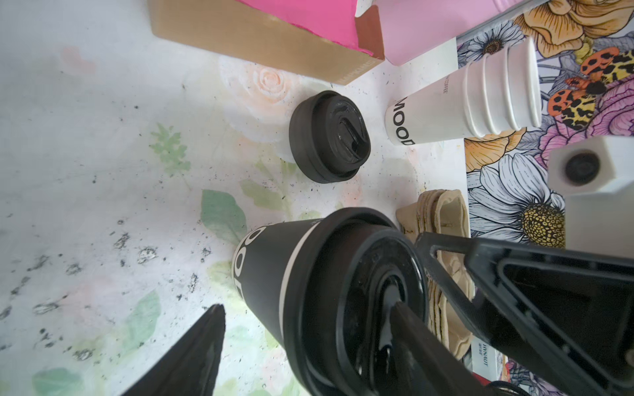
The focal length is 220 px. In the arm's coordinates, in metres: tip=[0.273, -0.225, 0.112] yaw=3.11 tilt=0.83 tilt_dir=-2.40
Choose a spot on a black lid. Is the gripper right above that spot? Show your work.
Black lid: at (345, 271)
Going straight down, the gripper lands at: (310, 317)
Gap right in the image ≈ 0.003 m
Gap up in the image ≈ 0.021 m
Image right, in the arm's axes = (cos(yaw), sin(yaw)) = (cos(3.11), sin(3.11)) = (-1.000, 0.032)
Image up, in the arm's axes = (-sin(yaw), cos(yaw)) = (-0.032, -1.000)
Move = gap right · image right + gap up · image up = 0.003 · (-1.000, 0.032) + 0.021 · (-0.032, -1.000) = (-0.004, -0.021) m
Target = tip + move = (0.273, -0.225) + (-0.004, -0.021) = (0.269, -0.246) m
Length of the move = √((-0.004)² + (-0.021)²) = 0.021 m
Lined up (within 0.02 m)? 0.021 ≥ 0.02, so no
